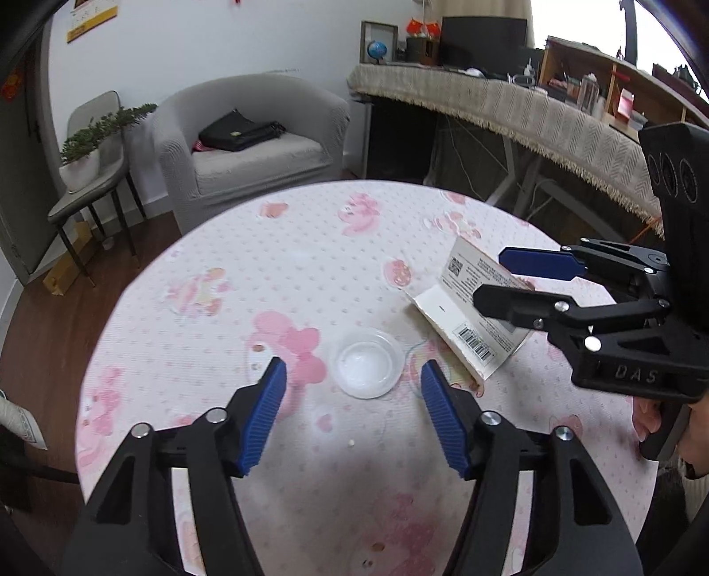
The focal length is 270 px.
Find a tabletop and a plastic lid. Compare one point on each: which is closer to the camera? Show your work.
Tabletop: pixel (275, 266), depth ≈ 20.3 cm
Plastic lid: pixel (369, 364), depth ≈ 15.1 cm
Compare the depths: 15.1 < 20.3
Closer to the camera: plastic lid
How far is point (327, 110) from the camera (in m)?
0.83
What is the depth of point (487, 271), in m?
0.15
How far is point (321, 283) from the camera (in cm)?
19.3
